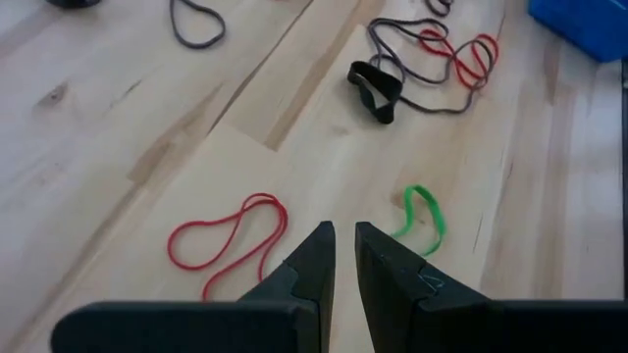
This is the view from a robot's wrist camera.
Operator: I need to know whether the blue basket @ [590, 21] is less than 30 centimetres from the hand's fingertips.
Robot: nope
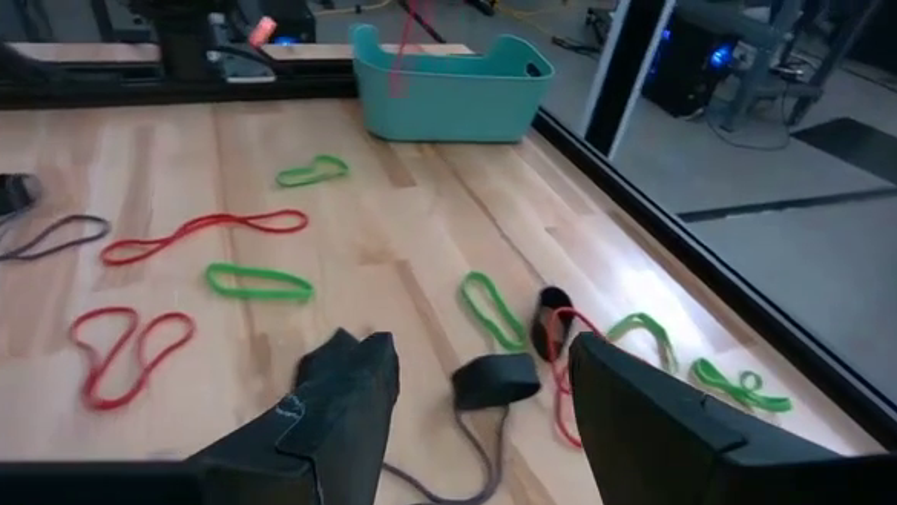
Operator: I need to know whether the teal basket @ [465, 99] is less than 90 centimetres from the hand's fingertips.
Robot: yep
